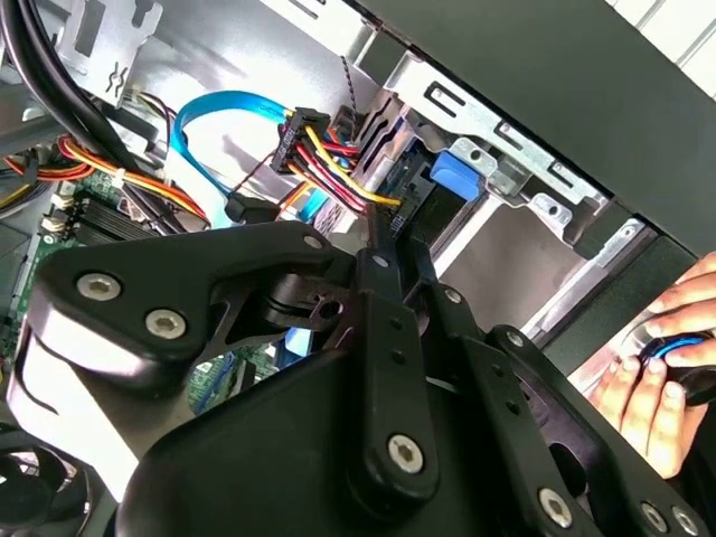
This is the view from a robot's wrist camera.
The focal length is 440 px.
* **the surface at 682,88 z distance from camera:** 12.4 centimeters.
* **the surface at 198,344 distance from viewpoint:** 7.1 centimeters.
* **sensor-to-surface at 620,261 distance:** 15.4 centimeters.
